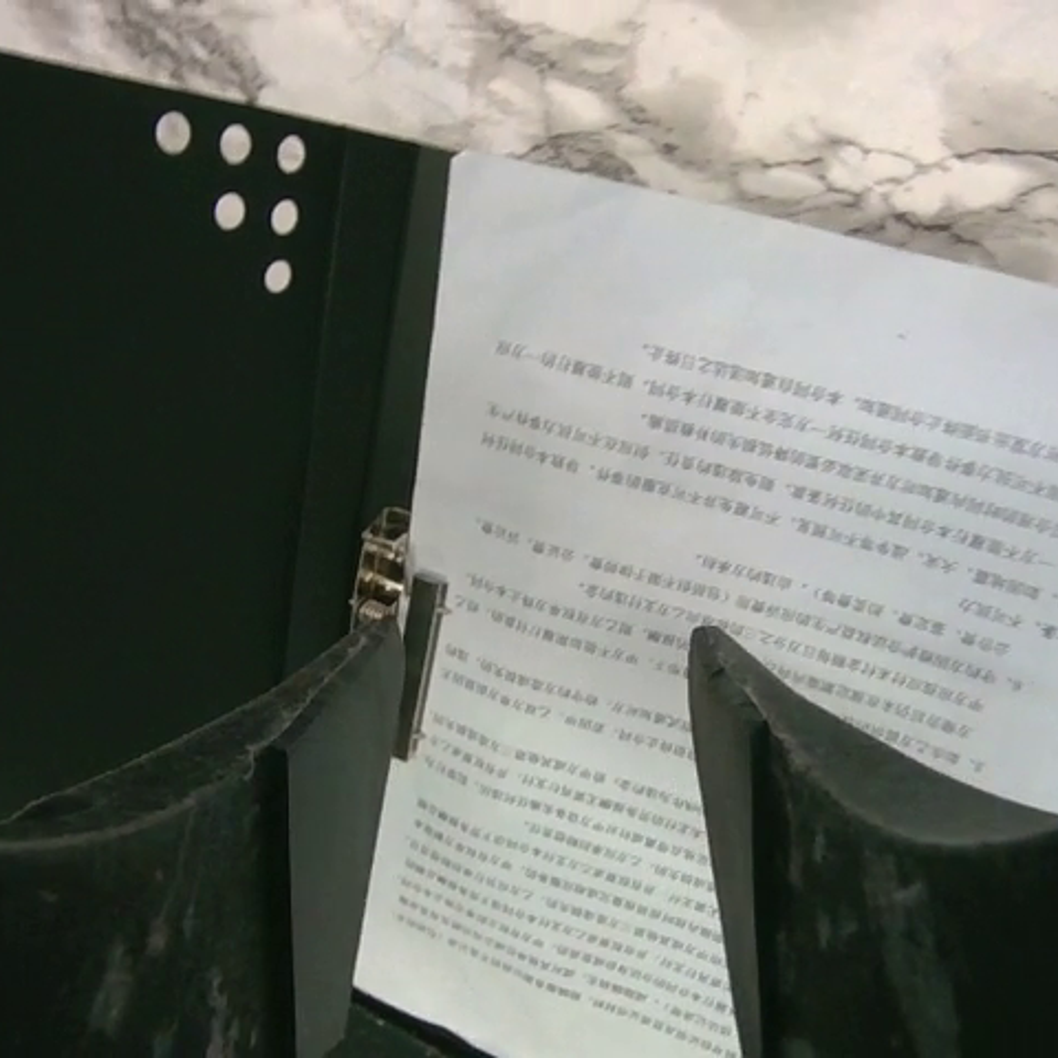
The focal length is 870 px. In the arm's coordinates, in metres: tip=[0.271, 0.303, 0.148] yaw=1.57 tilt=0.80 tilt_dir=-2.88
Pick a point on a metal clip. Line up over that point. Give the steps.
Metal clip: at (386, 578)
Spot straight below the gripper: (652, 566)
Offset right in the picture: about -0.082 m
Offset up in the picture: about -0.006 m
Picture right, in the arm's axes = (cos(yaw), sin(yaw)) = (cos(1.57), sin(1.57)) = (0.001, 1.000)
Picture up, in the arm's axes = (-sin(yaw), cos(yaw)) = (-1.000, 0.001)
Move = offset right * picture right + offset up * picture up = -0.082 * (0.001, 1.000) + (-0.006) * (-1.000, 0.001) = (0.006, -0.082) m
Goal = tip + move = (0.271, 0.303) + (0.006, -0.082) = (0.277, 0.221) m
Distance to move = sqrt(0.006^2 + (-0.082)^2) = 0.082 m
Lined up to begin with (within 0.02 m)? 0.082 >= 0.02, so no
